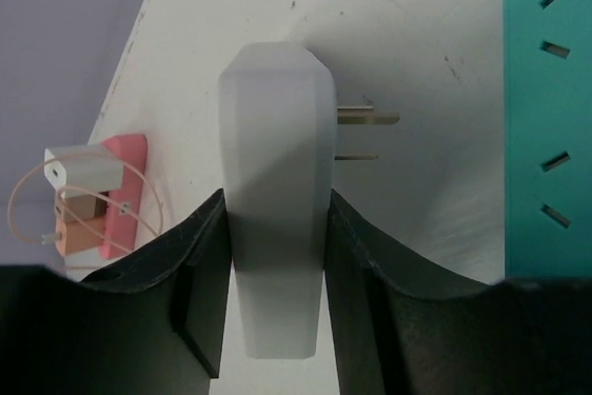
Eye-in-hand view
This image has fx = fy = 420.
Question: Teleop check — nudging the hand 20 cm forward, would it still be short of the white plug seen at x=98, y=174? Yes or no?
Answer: no

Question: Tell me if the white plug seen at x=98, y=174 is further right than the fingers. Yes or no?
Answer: no

